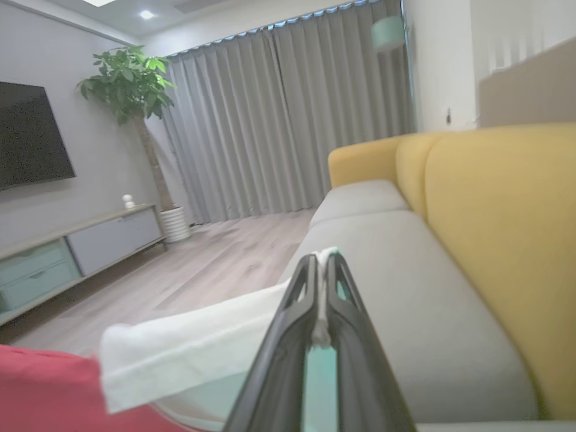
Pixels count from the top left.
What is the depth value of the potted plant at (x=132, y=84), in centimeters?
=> Approx. 303.1 cm
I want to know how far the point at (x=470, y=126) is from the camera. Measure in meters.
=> Approx. 1.524 m
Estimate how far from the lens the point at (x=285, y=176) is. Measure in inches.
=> Approx. 146.4 in
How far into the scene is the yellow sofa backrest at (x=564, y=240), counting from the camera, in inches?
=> Approx. 14.5 in
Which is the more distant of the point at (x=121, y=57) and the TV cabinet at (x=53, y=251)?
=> The point at (x=121, y=57)
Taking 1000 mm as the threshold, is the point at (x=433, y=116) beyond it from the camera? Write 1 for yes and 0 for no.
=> 1
